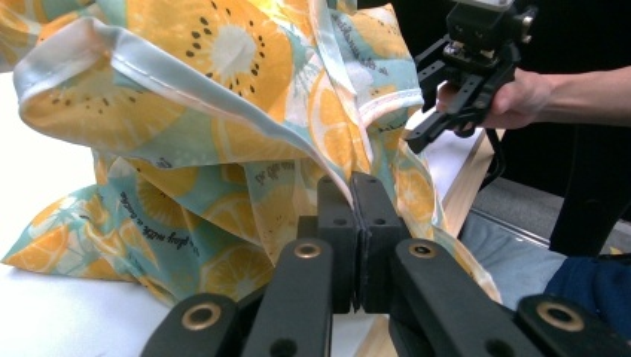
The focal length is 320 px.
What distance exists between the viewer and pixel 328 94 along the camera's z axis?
11.9 cm

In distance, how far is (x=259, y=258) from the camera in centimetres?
16.0

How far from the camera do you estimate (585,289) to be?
0.315 metres

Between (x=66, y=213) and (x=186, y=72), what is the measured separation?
172 millimetres

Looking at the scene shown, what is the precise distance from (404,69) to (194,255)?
0.139 m

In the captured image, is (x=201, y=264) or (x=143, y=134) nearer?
(x=143, y=134)

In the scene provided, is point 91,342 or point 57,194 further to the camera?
point 57,194

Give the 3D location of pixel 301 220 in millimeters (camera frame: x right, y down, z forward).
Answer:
(-4, 12, 91)

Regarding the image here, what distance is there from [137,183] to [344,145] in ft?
0.322

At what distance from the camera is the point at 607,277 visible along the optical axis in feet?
1.013

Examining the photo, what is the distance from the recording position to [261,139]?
0.289 ft

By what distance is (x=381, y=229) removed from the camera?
0.254ft

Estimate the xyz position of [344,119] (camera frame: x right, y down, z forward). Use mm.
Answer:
(11, -22, 120)

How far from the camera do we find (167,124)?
81 millimetres

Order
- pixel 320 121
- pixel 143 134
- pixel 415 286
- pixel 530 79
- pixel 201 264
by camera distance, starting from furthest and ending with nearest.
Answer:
pixel 530 79 → pixel 201 264 → pixel 320 121 → pixel 143 134 → pixel 415 286

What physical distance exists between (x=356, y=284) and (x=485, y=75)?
0.269m

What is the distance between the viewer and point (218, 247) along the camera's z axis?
151 mm
